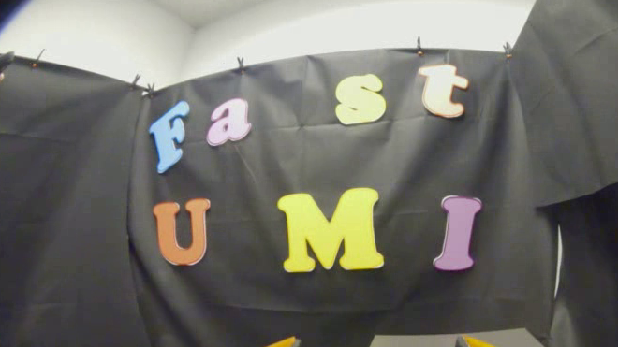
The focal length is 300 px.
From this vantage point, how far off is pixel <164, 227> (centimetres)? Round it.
124
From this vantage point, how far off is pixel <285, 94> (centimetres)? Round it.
122
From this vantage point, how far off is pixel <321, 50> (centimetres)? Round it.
129
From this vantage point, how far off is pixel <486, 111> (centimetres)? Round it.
95
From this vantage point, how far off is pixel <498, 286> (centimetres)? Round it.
78
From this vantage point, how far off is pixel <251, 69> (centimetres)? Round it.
133
